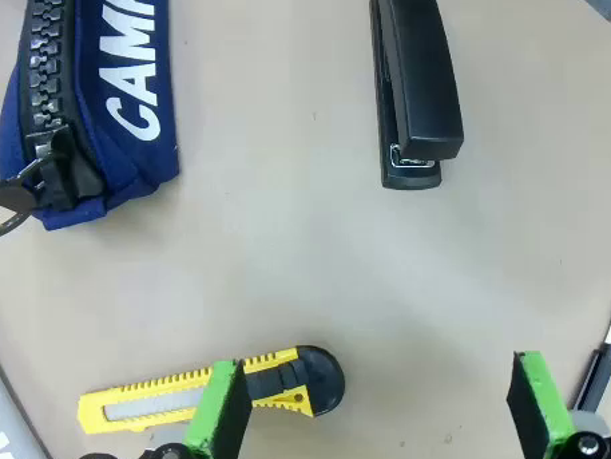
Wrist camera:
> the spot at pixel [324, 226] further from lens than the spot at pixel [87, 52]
yes
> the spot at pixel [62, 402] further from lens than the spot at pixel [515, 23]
no
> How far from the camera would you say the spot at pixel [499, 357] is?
24.8cm
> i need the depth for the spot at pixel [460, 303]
25.2cm
